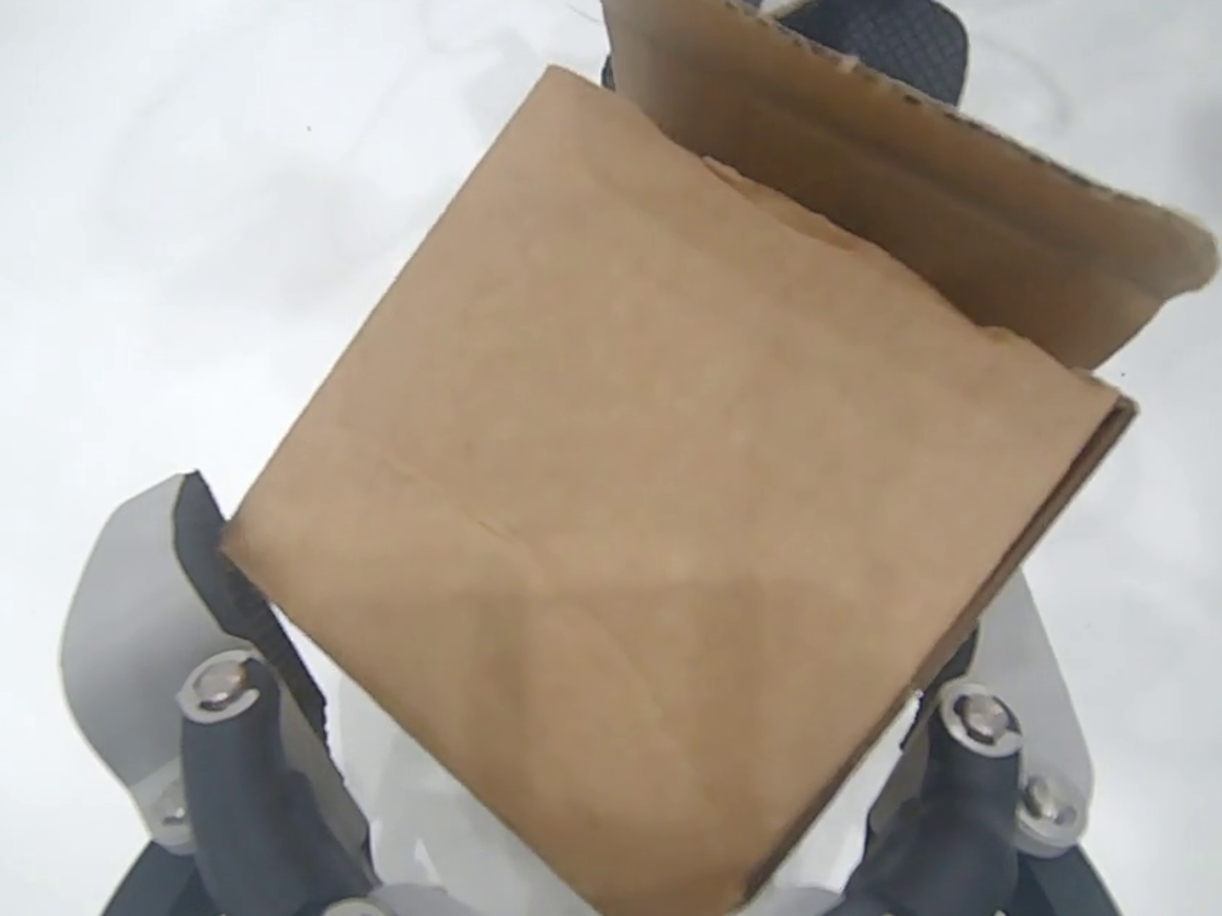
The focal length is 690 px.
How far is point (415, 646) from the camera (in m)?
0.086
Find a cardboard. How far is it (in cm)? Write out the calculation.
Pixel: (665, 471)
Edges: (397, 279), (974, 617)
Size in the image = sqrt((974 - 397)**2 + (617 - 279)**2) = 669 px
Physical size ~ 8.9 cm
Depth = focal length * physical size / size in the image = 690 * 8.9 / 669 = 9.2 cm
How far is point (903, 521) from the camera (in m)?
0.081
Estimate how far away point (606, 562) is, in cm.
8.6
